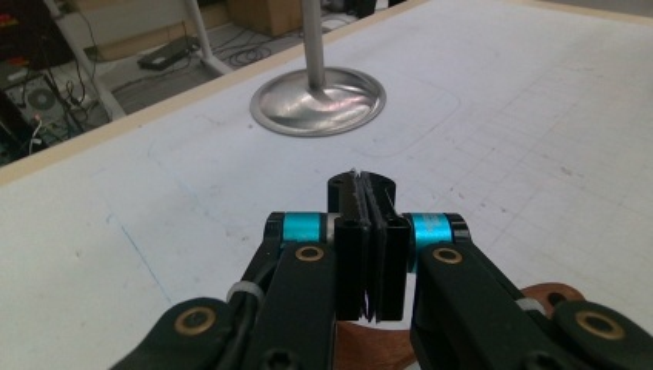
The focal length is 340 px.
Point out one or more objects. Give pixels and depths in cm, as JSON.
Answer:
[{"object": "spoon", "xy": [373, 349], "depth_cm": 17.8}]

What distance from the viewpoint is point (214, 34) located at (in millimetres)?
2328

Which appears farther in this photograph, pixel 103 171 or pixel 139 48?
pixel 139 48

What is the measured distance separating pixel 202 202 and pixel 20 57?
248.8 centimetres

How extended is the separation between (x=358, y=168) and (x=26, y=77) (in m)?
1.551

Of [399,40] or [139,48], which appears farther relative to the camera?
[139,48]

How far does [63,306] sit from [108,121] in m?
1.632

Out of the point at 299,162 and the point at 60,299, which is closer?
the point at 60,299

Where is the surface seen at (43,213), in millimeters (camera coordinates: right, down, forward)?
(-231, 23, 270)

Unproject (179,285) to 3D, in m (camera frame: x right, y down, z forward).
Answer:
(-0.094, 0.065, 0.214)

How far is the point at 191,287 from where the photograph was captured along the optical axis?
21.2 cm

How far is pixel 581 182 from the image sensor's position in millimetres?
258

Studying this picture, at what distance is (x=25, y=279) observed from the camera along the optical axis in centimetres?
22.4

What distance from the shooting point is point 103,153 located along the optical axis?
12.88 inches

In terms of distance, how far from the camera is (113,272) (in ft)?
0.737

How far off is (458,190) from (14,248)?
0.336 metres

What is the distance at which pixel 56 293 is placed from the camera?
0.215m

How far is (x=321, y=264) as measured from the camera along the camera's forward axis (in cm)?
6.5
